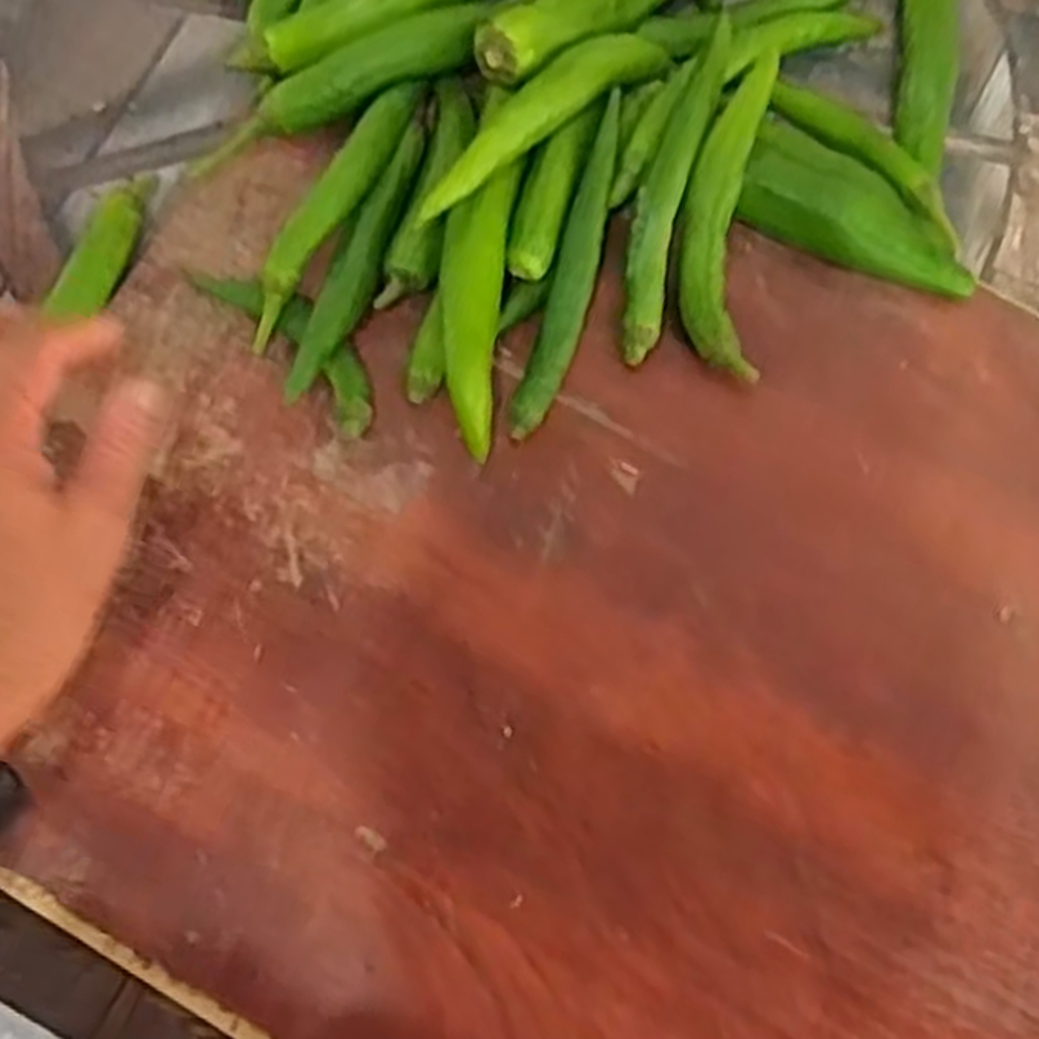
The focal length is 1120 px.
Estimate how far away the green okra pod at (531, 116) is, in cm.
44.0
